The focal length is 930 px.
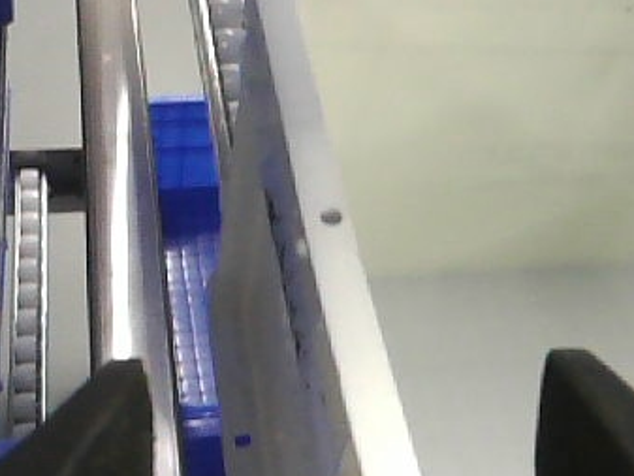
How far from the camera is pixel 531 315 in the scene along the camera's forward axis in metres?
0.522

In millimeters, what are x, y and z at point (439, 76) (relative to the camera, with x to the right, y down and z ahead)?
(55, -74, 415)

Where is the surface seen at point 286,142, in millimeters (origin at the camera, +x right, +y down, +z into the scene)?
(-10, -32, 305)

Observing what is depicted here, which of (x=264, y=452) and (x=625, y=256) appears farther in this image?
(x=625, y=256)

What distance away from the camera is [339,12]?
37.9 cm

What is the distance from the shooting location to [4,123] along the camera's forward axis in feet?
1.980

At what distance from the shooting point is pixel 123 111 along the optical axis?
0.546 meters

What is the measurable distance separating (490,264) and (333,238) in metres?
0.254

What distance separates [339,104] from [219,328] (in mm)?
126

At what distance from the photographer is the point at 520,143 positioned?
456 mm

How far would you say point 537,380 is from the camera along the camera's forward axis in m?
0.499

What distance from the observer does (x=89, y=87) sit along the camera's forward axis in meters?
0.553

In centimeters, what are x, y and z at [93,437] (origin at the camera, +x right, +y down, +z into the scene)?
(-2.2, 2.0, 9.5)

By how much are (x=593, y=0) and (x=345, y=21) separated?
113 mm

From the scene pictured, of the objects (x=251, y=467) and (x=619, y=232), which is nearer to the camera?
(x=251, y=467)

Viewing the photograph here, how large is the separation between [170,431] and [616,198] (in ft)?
0.872

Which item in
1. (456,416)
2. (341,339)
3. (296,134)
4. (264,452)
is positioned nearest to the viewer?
(341,339)

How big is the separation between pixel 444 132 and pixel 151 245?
163 mm

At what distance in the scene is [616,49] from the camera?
1.386 ft

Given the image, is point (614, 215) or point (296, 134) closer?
point (296, 134)

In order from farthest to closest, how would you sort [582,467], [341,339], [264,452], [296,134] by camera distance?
[264,452] → [296,134] → [341,339] → [582,467]

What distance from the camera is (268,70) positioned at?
33.0 cm

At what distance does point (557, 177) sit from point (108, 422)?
413 mm
